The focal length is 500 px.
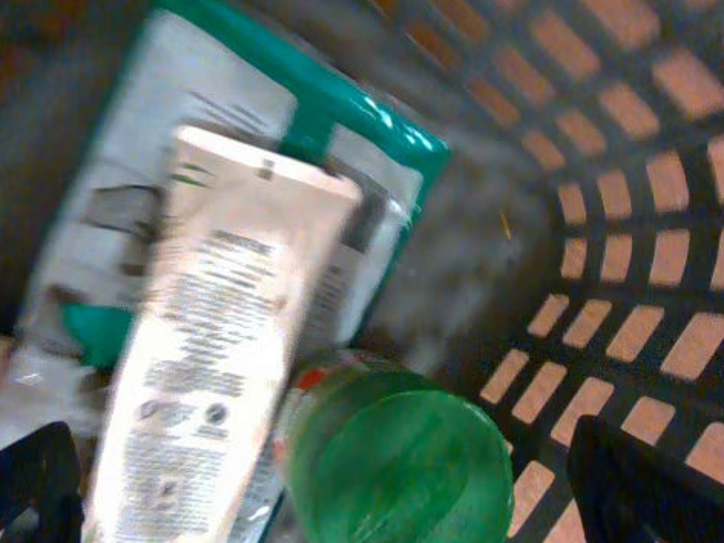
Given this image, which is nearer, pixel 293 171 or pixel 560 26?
pixel 560 26

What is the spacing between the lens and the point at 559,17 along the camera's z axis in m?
0.172

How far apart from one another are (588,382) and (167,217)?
165mm

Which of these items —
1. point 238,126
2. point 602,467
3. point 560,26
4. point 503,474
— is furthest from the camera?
point 238,126

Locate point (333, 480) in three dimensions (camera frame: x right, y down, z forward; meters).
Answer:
(-0.008, 0.061, 0.144)

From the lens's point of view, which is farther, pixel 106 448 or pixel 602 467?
pixel 106 448

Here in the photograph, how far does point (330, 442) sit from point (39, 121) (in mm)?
157

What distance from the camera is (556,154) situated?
22.3 cm

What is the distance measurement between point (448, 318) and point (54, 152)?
18.0 cm

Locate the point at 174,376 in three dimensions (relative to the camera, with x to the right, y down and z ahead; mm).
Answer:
(-66, 37, 171)

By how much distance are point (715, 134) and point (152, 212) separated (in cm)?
19.3

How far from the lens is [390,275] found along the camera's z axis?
0.230 meters

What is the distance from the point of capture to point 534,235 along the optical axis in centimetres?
24.8

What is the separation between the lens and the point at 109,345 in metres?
0.177

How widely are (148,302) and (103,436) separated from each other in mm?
48

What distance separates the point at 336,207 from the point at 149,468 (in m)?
0.119

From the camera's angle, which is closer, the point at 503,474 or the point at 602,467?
the point at 602,467

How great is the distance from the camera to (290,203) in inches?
7.63

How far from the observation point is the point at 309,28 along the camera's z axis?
0.214 m

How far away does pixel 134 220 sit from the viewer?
18.1cm

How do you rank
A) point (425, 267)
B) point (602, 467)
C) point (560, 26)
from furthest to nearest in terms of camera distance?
1. point (425, 267)
2. point (560, 26)
3. point (602, 467)

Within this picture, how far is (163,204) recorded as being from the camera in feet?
0.605

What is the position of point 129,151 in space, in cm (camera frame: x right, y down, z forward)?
(-8.7, -4.5, 18.1)
